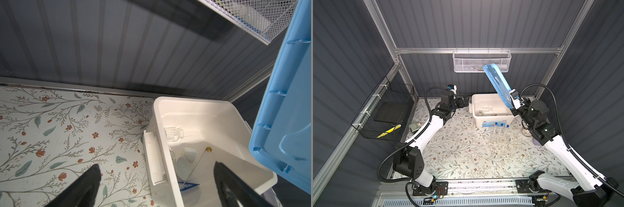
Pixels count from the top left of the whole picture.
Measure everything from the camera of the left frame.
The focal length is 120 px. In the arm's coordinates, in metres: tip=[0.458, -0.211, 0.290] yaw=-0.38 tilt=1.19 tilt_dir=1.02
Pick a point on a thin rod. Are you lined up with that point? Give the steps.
Thin rod: pixel (195, 168)
Where the gripper would land if lowered straight down: (112, 195)
Offset right in the picture ≈ 0.264 m
Offset up in the picture ≈ 0.076 m
Picture right, in the arm's axes = (cos(yaw), sin(yaw)) = (cos(-0.38), sin(-0.38)) = (0.929, -0.371)
Picture up, in the arm's axes = (-sin(yaw), cos(yaw)) = (0.371, 0.929)
Move = offset right × picture right + offset up × picture up = 0.264 × (0.929, -0.371) + 0.076 × (0.371, 0.929) = (0.273, -0.027) m
Goal = tip + move = (0.458, -0.211) + (0.273, -0.027) = (0.731, -0.238) m
Length of the move = √(0.273² + (-0.027)²) = 0.274 m
Lined up (within 0.02 m)? 0.274 ≥ 0.02, so no
